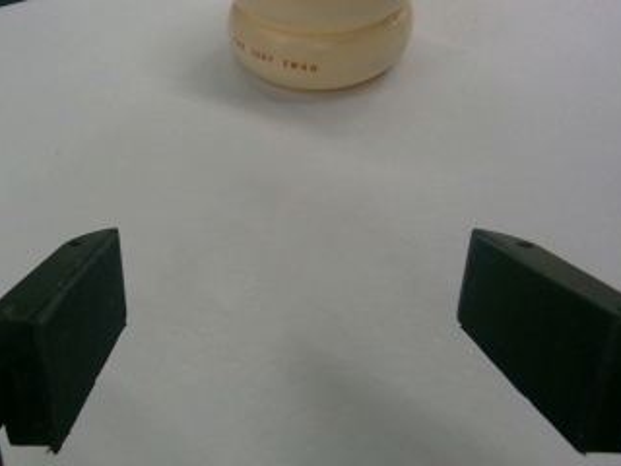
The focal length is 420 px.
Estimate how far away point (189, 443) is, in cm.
13.3
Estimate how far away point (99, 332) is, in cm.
8.3
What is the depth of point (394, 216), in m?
0.178
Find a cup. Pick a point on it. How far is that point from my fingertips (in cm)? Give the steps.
Where the fingertips would meet: pixel (284, 257), depth: about 11.2 cm
Cup: pixel (321, 43), depth: about 20.3 cm
Forward = object depth - fingertip depth = 20.3 - 11.2 = 9.1 cm
Right of the fingertips: about 2.5 cm
Down from the fingertips: about -9.8 cm
Straight-line distance = sqrt(forward^2 + right^2 + down^2) = sqrt(9.1^2 + 2.5^2 + (-9.8)^2) = 13.6 cm
